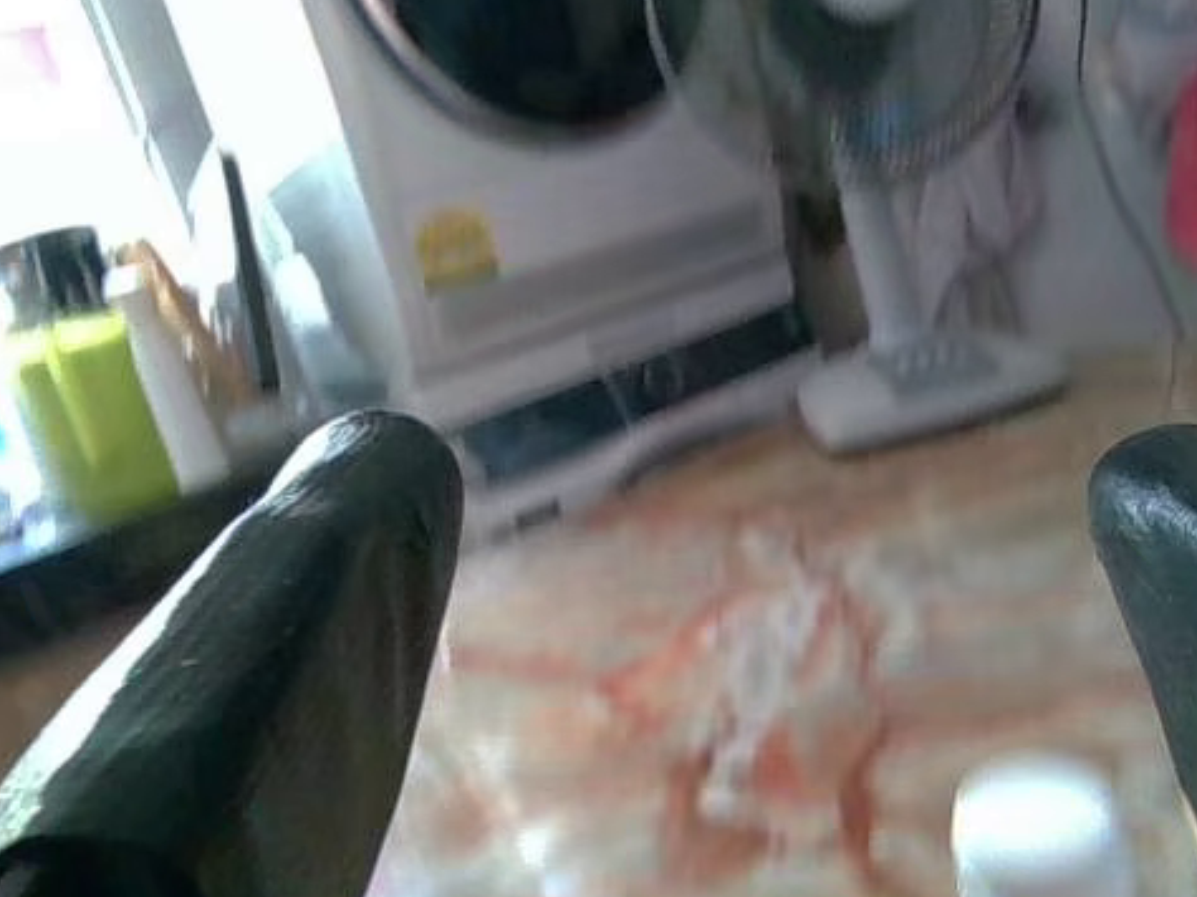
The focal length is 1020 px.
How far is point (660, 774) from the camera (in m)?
0.474
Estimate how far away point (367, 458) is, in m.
0.088
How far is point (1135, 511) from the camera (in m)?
0.096
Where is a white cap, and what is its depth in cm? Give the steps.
Location: (1041, 842)
Opposite edges: (953, 852), (1130, 852)
Apparent span = 1130 − 953 = 177 px
Real span ≈ 3.2 cm
Distance = focal length × real span ÷ apparent span = 1020 × 3.2 ÷ 177 = 18.4 cm
